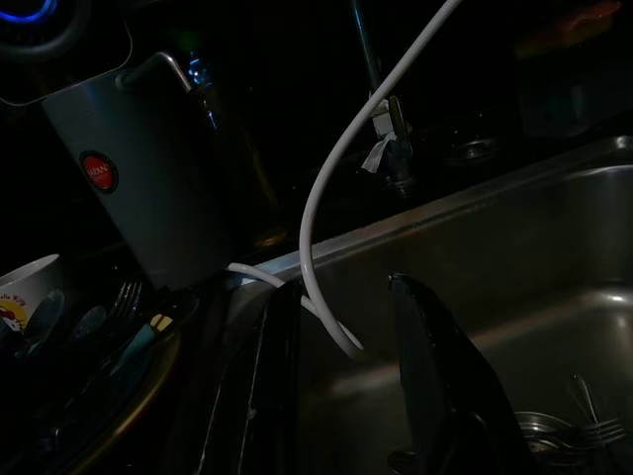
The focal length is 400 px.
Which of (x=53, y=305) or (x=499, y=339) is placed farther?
(x=499, y=339)

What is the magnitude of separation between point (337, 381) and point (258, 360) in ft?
1.603

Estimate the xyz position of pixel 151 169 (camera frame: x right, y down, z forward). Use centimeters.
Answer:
(-17.7, -6.1, 42.8)

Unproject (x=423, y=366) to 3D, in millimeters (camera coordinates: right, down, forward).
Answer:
(21, 27, 77)

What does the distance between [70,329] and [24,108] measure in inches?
9.14

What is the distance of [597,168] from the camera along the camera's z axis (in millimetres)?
473

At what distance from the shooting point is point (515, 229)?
19.70 inches

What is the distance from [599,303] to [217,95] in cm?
53.8

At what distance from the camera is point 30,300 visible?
460 millimetres

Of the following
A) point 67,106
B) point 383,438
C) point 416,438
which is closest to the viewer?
point 416,438

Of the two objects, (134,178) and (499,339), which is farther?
(499,339)

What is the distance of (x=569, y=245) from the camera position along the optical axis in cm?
50.3

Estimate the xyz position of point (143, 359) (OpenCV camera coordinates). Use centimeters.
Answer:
(-13.3, 10.2, 30.5)

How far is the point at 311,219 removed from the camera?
369mm

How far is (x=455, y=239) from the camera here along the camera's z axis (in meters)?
0.502

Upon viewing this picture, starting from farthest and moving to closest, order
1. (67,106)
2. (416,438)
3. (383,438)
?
(383,438)
(67,106)
(416,438)

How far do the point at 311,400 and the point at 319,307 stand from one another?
9.40 inches

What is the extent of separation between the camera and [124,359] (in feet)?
1.059

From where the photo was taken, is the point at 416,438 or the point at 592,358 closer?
the point at 416,438

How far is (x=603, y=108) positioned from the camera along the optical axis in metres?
0.503

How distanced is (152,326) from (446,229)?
35.0cm

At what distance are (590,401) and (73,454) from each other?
0.488 metres

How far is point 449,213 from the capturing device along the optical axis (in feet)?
1.634
